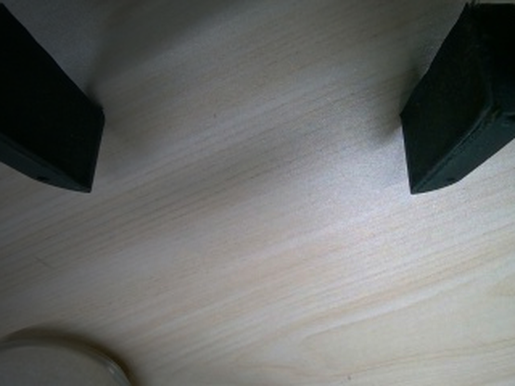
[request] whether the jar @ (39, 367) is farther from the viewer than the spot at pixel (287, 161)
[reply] yes
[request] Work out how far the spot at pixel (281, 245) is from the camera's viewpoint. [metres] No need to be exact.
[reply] 0.12 meters, roughly.
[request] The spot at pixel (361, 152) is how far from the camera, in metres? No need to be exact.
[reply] Roughly 0.10 meters from the viewpoint.
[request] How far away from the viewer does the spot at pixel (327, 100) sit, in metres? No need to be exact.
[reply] Approximately 0.10 meters.
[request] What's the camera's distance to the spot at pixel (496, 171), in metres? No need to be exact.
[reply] The depth is 0.10 meters.
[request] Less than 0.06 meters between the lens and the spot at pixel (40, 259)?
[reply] no
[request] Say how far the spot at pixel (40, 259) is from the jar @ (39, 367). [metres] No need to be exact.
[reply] About 0.05 meters, straight-line.
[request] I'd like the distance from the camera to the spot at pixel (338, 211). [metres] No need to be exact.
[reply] Around 0.11 meters.
